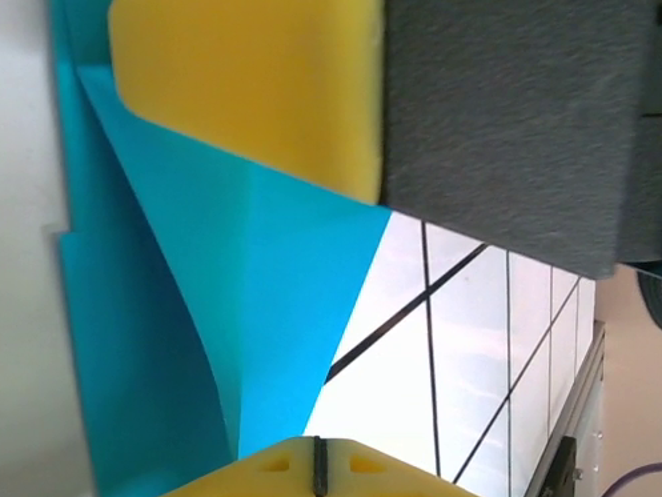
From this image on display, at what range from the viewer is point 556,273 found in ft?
1.259

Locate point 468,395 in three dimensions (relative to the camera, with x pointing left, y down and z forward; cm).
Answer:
(-6.5, 6.9, 24.7)

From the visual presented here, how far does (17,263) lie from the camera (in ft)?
0.254

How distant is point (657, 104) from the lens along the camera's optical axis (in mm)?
68

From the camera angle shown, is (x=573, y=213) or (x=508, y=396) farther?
(x=508, y=396)

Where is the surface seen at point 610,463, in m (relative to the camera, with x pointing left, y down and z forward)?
(-0.359, 0.275, 0.670)

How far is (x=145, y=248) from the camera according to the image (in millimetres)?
95

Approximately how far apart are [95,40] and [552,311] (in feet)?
1.213

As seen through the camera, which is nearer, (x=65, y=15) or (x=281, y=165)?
(x=281, y=165)

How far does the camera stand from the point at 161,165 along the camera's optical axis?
0.305 feet

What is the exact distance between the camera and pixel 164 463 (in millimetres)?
102

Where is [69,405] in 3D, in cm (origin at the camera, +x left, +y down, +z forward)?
(4.4, 2.6, 8.5)

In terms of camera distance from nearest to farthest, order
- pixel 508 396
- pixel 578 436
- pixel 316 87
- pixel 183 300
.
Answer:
1. pixel 316 87
2. pixel 183 300
3. pixel 508 396
4. pixel 578 436

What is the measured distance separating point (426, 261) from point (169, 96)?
0.146 m

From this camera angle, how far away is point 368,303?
16.5 cm

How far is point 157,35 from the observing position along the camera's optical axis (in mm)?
64

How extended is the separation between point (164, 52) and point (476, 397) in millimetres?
234

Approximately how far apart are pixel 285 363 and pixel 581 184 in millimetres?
87

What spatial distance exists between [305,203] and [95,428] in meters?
0.069

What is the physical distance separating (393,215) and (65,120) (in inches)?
4.43

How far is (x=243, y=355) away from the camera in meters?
0.116

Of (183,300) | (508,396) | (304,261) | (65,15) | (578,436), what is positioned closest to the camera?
(65,15)

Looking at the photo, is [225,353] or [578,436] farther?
[578,436]
